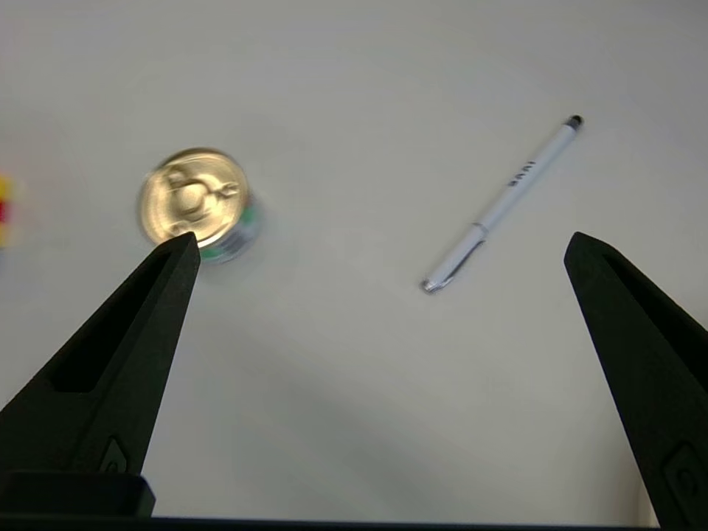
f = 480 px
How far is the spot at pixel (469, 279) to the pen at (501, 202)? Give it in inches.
~2 in

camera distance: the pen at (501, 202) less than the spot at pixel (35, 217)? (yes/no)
yes

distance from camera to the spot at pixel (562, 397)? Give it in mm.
~275 mm

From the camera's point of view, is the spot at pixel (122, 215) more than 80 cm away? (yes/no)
no

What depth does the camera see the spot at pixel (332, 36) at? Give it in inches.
~15 in

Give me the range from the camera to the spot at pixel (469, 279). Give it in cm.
~30 cm

